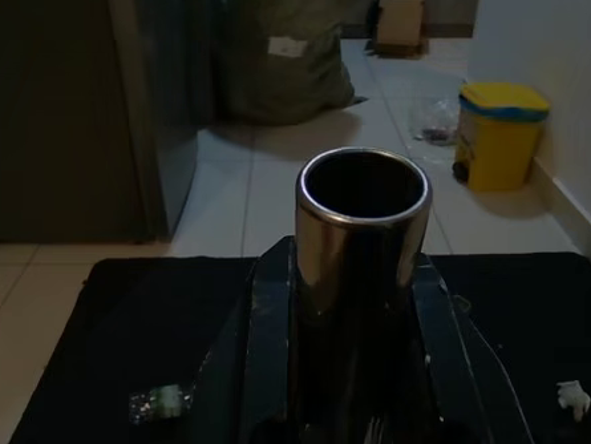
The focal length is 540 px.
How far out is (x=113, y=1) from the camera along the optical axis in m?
1.023

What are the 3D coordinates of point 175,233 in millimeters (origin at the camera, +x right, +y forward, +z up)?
(-310, 1406, -28)

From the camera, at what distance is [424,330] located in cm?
7.5

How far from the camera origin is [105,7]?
1.028 m

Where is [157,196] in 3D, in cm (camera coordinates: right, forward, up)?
(-32.9, 128.3, 6.2)

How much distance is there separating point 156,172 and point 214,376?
48.13 inches

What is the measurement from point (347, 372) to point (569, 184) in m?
1.489

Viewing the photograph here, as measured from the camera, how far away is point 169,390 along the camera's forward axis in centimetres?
97.3

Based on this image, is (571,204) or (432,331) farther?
(571,204)

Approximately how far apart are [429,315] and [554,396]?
105.6cm

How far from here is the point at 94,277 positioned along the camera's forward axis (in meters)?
1.268

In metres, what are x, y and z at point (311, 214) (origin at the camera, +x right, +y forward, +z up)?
(0.002, 0.071, 0.001)

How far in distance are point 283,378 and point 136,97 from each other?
1155 millimetres

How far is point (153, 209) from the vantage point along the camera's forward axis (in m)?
1.305

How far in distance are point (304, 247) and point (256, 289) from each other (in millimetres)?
13

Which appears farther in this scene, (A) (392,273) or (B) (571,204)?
(B) (571,204)

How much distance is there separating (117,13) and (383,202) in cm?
109.8

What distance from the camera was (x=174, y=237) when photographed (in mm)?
1396

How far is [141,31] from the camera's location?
1068mm

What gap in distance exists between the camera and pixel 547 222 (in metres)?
1.446
